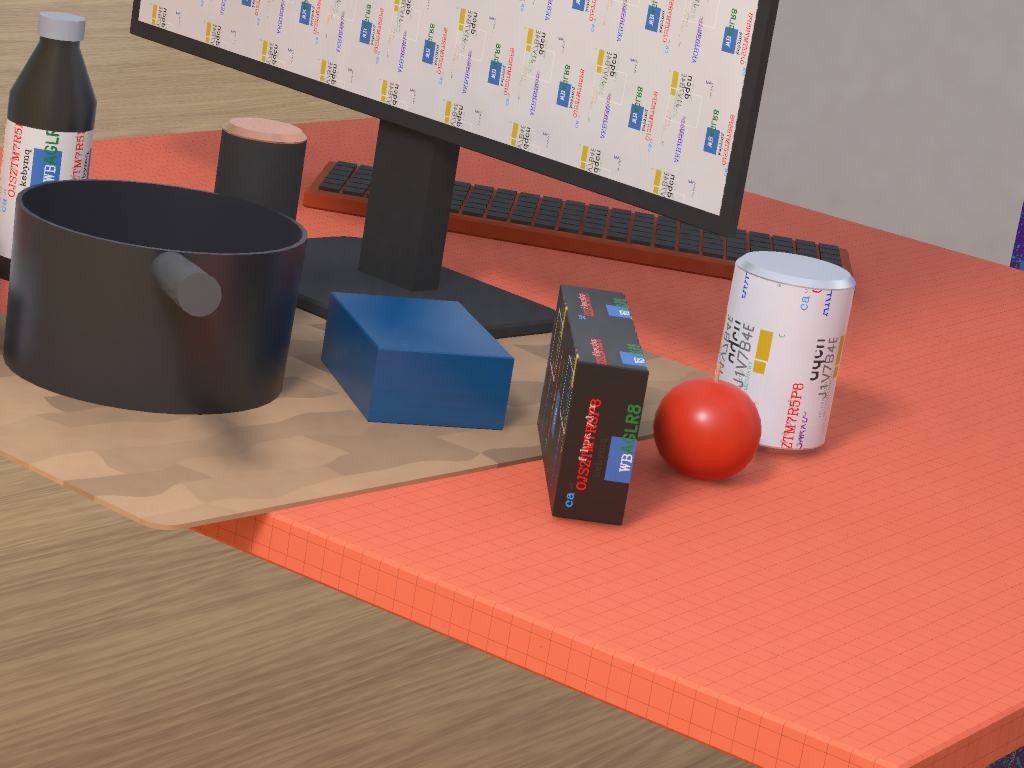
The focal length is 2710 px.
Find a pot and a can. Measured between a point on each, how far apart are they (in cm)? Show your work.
Pot: pixel (119, 306), depth ≈ 150.9 cm
Can: pixel (786, 343), depth ≈ 162.6 cm
Difference across the image ≈ 38.4 cm
Depth difference = 162.6 - 150.9 = 11.7 cm
Straight-line distance = √(difference across the image² + depth difference²) = √(38.4² + 11.7²) = 40.1 cm
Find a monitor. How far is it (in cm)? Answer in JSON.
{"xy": [506, 97], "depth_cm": 176.2}
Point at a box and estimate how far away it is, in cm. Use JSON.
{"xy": [591, 405], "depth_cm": 144.5}
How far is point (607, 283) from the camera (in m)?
2.026
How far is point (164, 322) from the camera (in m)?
1.512
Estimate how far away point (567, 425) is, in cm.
144.8
